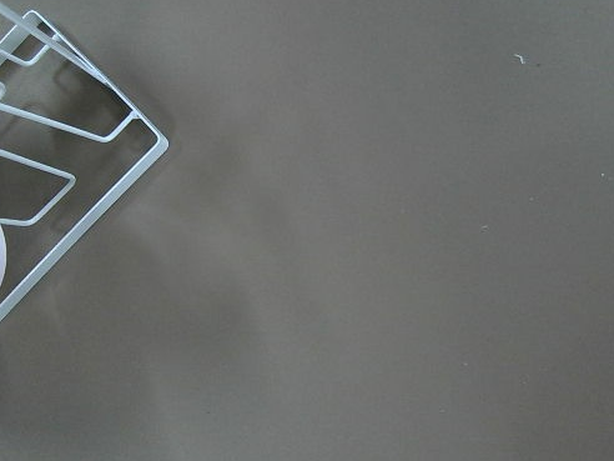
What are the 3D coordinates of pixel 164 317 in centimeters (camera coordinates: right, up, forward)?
(-8.8, -5.4, 36.3)

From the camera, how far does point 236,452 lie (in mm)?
349

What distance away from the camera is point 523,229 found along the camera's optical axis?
1.104 ft

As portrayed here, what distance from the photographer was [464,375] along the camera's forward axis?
0.334 meters

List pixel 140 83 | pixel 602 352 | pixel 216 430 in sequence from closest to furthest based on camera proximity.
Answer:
1. pixel 602 352
2. pixel 216 430
3. pixel 140 83

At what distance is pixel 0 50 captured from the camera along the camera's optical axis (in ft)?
1.178

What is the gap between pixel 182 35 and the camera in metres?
0.377

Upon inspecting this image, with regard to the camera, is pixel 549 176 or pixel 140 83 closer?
pixel 549 176

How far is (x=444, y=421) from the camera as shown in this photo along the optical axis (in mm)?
334

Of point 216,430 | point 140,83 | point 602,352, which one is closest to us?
point 602,352

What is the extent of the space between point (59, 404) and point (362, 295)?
0.660 ft

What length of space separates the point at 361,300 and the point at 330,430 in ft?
0.255

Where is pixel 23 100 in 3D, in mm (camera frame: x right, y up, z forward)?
(-189, 86, 388)

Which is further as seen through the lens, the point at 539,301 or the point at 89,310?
the point at 89,310

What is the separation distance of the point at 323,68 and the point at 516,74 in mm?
117

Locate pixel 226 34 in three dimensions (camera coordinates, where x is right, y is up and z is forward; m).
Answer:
(-0.052, 0.126, 0.373)

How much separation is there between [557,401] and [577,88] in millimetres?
182

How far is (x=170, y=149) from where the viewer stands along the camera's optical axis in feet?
1.221

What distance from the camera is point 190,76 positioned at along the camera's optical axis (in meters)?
0.374

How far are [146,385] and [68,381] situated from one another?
52mm

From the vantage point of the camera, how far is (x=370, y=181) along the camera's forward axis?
0.352 meters

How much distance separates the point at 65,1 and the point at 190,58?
0.324ft

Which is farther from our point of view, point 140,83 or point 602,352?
point 140,83
